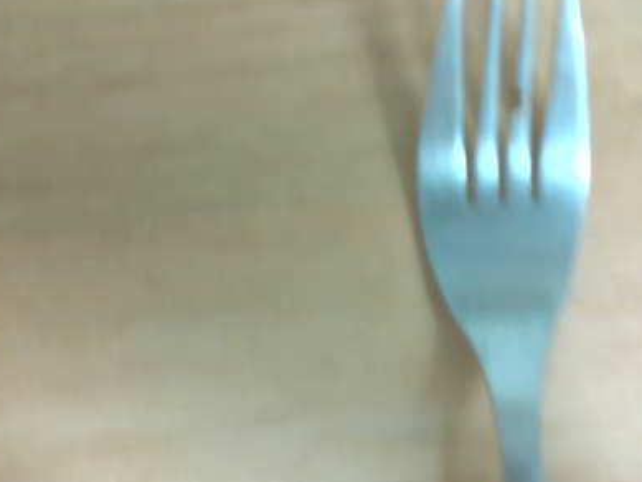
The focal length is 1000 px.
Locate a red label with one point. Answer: Not in this picture.
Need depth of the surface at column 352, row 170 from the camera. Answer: 180 mm.
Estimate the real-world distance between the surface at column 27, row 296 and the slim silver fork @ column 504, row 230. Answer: 86 mm.
